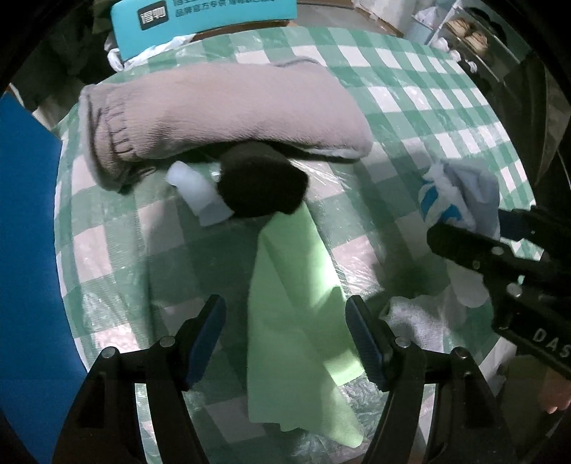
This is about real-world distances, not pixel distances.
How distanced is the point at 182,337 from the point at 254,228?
0.082m

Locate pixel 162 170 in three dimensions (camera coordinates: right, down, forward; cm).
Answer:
(-8.6, -5.0, 13.3)

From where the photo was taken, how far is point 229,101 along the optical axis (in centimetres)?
9.2

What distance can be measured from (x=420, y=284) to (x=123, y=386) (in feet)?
0.625

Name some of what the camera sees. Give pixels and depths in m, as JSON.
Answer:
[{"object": "pale blue roll", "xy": [198, 192], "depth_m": 0.124}, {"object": "green cloth", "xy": [293, 314], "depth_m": 0.128}, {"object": "checked table", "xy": [410, 118], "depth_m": 0.181}, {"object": "grey fleece mitt", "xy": [221, 118], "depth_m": 0.093}]

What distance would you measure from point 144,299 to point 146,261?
0.080ft

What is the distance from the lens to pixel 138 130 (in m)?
0.081

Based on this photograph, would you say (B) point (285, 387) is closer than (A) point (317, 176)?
Yes

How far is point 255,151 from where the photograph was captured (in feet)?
0.349

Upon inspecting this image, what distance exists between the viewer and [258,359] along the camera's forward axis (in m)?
0.114

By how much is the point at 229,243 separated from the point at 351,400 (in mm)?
135

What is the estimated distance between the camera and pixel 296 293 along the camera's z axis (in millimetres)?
133

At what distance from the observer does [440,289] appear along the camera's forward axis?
14.2 cm

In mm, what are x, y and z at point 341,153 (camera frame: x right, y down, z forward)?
(40, -60, 140)

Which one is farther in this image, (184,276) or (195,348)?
(184,276)

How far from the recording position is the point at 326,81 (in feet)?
0.464

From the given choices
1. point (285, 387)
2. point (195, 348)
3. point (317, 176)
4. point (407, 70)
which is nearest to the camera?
point (195, 348)

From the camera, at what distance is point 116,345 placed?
9.9 centimetres
